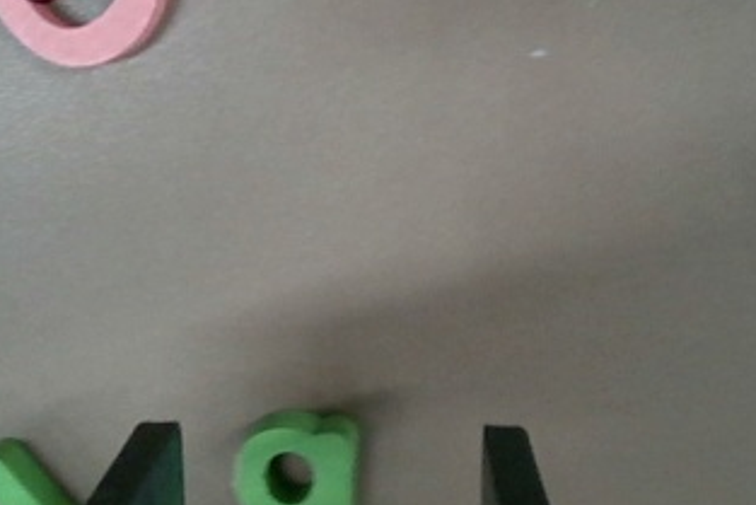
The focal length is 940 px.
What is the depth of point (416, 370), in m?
0.195
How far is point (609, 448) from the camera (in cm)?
19.7
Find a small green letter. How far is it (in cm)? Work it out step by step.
Location: (295, 467)
Opposite edges: (234, 489), (357, 494)
Apparent span = √((357 - 234)² + (494 - 489)²) = 123 px
Physical span ≈ 2.5 cm
Depth = focal length × physical span / apparent span = 940 × 2.5 / 123 = 19.1 cm
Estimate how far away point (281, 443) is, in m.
0.190
